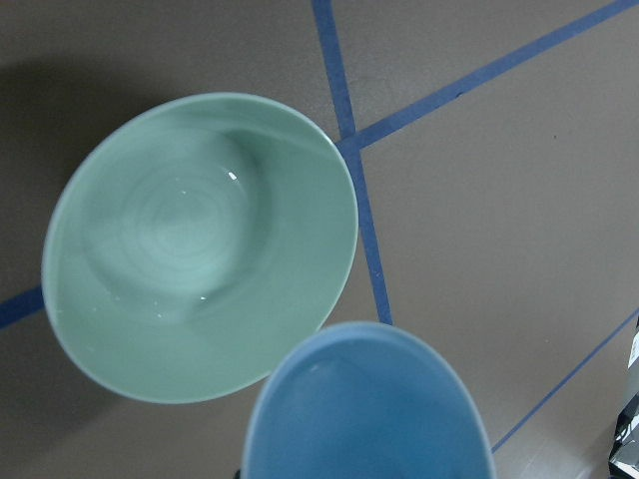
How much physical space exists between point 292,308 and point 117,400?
0.295 feet

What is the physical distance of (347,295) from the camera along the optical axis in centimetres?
27.4

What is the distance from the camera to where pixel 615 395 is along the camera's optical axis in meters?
0.667

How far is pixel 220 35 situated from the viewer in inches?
7.16

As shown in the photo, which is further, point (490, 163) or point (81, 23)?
point (490, 163)

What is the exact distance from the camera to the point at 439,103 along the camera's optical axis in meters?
0.263

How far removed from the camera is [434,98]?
260 millimetres

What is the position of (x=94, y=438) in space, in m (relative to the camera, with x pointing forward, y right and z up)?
(0.210, -0.103, -0.092)

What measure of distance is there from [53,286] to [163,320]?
66 mm

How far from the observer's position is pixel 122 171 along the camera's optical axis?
0.172m

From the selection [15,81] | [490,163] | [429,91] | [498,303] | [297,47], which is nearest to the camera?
[15,81]

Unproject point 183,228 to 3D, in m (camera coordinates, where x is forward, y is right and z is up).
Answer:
(0.196, -0.058, 0.004)

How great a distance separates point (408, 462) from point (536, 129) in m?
0.255

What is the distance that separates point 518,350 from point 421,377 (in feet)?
1.007

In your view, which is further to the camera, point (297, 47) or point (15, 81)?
point (297, 47)

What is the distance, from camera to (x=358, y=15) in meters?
0.215

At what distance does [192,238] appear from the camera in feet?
0.657

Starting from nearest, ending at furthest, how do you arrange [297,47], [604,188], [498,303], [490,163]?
[297,47] < [490,163] < [498,303] < [604,188]

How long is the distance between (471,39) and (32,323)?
260 mm

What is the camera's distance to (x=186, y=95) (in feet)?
0.596

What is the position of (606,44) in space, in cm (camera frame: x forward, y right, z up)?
(34.3, 21.4, 14.5)

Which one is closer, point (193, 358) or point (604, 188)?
point (193, 358)

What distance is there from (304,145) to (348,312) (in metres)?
0.131
